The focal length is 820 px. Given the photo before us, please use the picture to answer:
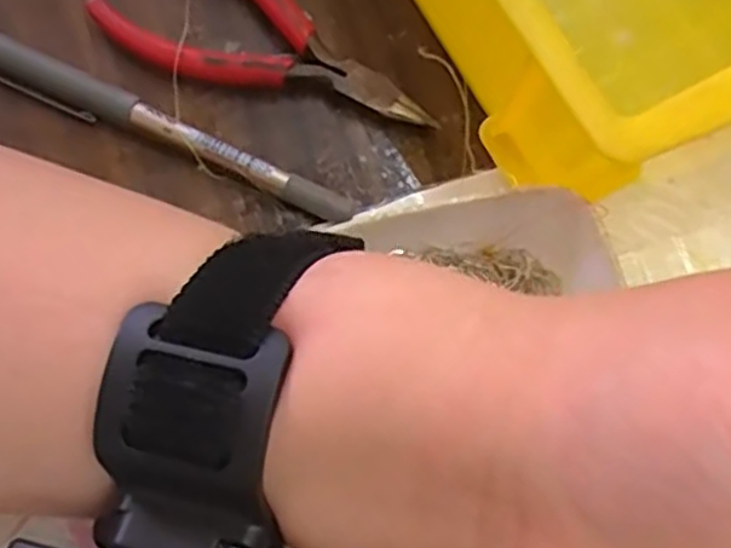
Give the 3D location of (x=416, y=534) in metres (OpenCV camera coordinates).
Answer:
(0.010, 0.052, 0.166)

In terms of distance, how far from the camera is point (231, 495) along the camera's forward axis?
6.37 inches

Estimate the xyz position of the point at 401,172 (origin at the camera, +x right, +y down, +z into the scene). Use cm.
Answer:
(1.2, -3.4, 27.4)

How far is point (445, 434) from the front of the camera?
0.149 m

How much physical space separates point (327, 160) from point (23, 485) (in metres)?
0.140

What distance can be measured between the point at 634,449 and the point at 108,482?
0.110m

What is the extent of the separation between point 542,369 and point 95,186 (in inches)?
4.50

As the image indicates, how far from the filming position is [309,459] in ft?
0.524

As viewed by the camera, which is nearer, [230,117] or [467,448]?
[467,448]

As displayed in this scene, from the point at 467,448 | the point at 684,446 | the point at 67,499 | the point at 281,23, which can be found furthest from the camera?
the point at 281,23

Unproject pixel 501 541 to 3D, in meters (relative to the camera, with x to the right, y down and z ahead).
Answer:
(0.026, 0.050, 0.158)

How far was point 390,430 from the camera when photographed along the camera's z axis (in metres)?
0.152

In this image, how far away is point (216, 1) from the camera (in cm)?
28.1

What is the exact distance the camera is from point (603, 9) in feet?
0.942

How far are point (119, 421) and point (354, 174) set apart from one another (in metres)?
0.138

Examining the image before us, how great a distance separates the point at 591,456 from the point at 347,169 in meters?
0.157

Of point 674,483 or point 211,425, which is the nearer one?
point 674,483

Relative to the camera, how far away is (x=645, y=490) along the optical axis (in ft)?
0.432

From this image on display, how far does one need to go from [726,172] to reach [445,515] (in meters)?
0.178

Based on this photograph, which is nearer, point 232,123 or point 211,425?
point 211,425

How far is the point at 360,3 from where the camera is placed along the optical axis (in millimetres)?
290

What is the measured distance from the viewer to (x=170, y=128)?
0.855 feet

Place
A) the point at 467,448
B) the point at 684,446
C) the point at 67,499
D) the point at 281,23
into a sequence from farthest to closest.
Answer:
the point at 281,23, the point at 67,499, the point at 467,448, the point at 684,446
